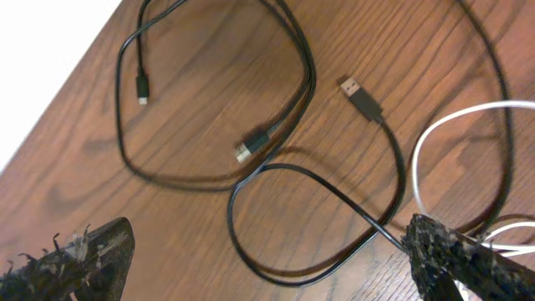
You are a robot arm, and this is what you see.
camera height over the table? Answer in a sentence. The camera is at 9.8 inches.
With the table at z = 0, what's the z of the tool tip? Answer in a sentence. I'd estimate 6.1 inches.
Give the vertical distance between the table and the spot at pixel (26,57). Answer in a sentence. Its height is 2.1 inches.
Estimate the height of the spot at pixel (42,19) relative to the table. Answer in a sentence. Its height is 2.3 inches.
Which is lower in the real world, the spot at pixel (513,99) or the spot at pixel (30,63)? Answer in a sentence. The spot at pixel (513,99) is lower.
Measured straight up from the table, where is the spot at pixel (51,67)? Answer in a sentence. Its height is 1.1 inches.
